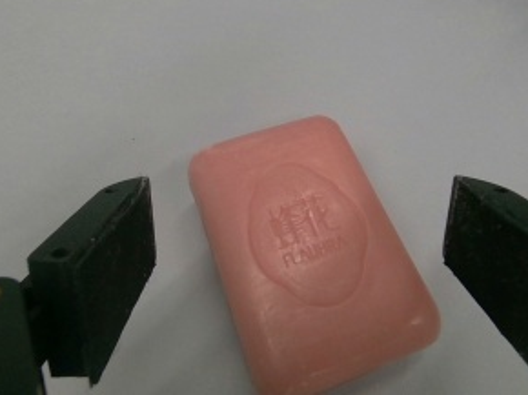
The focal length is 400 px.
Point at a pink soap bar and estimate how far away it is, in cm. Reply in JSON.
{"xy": [334, 312], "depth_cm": 10.0}
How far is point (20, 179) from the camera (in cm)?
14.8
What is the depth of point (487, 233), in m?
0.08
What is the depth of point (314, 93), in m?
0.17
